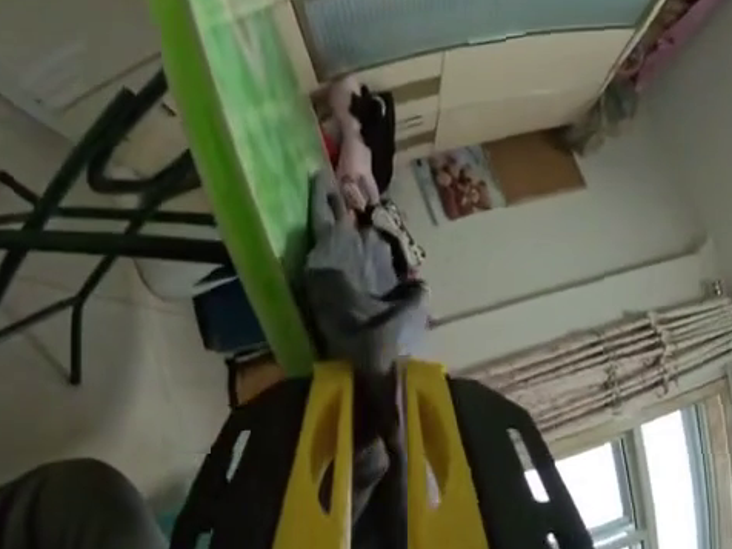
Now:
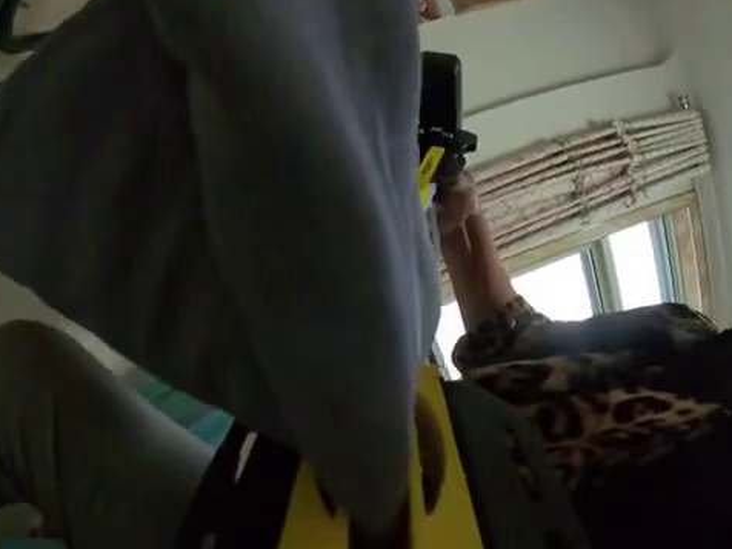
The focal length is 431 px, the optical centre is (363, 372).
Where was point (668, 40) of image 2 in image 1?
[702, 227]
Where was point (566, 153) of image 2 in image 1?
[601, 343]
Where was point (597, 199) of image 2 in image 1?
[630, 389]
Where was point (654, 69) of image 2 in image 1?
[688, 258]
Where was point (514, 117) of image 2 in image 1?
[553, 308]
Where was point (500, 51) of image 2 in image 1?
[543, 243]
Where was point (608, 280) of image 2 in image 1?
[638, 471]
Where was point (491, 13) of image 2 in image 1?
[537, 206]
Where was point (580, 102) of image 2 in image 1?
[616, 293]
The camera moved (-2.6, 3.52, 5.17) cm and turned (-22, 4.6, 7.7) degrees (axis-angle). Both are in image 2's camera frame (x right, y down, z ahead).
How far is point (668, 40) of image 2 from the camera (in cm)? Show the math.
In image 1: (702, 227)
Lens distortion: too large to triangulate
Depth ≈ 201.2 cm
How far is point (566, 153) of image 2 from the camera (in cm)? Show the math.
In image 1: (601, 343)
Lens distortion: too large to triangulate
Depth ≈ 221.3 cm
